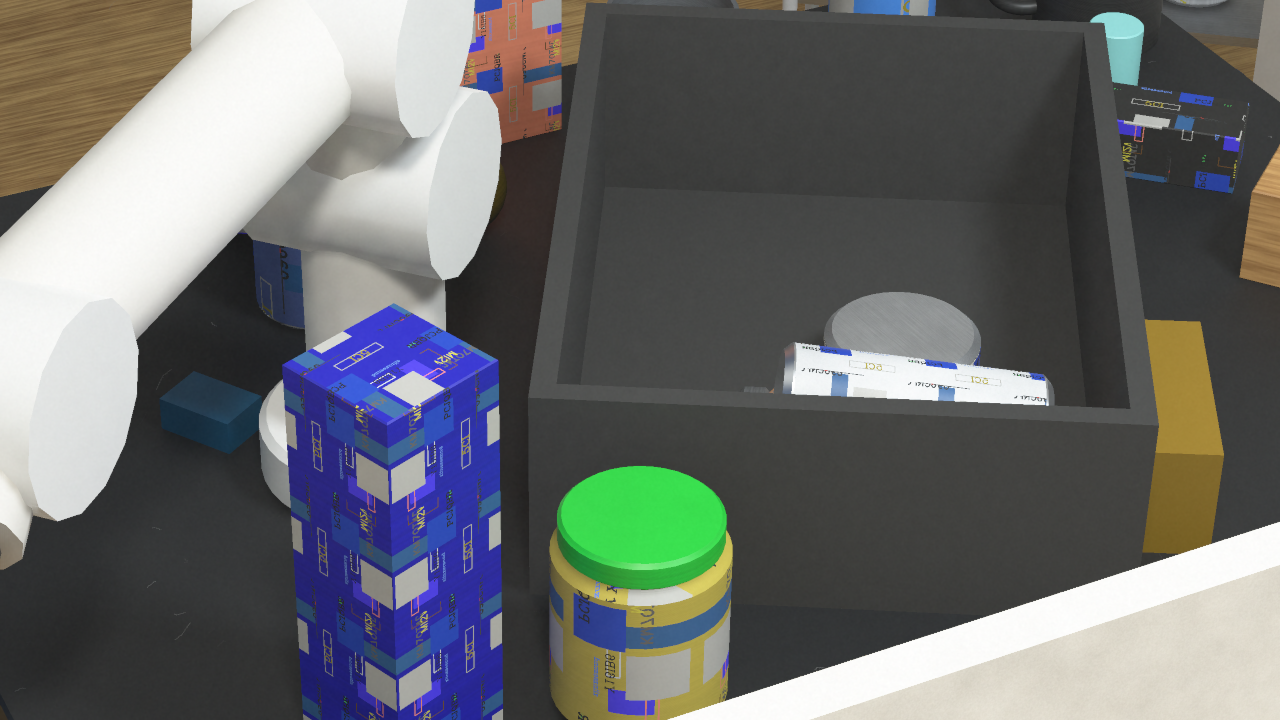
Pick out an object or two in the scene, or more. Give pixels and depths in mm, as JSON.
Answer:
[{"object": "block", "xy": [1182, 441], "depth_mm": 1591}]

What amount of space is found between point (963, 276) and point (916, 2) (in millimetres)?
241

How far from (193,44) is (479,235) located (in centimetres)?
19.5

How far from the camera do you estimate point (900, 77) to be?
72.69 inches

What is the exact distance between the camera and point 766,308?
179.3 cm

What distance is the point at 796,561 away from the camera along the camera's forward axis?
1562 mm

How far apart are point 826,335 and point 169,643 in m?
0.40

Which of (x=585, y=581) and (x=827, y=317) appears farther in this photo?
(x=827, y=317)

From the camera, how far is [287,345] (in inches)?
69.34

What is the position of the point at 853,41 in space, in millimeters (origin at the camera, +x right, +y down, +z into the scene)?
(123, -184, 1835)

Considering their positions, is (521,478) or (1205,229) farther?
(1205,229)

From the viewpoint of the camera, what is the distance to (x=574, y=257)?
1625 millimetres

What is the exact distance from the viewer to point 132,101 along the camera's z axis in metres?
3.52

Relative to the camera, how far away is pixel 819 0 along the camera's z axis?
121.01 inches

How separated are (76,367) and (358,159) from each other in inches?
9.92

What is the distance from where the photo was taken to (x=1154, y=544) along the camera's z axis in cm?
161.5

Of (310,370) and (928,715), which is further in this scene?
(310,370)

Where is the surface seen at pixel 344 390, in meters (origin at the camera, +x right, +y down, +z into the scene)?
(-0.126, 0.013, 1.352)
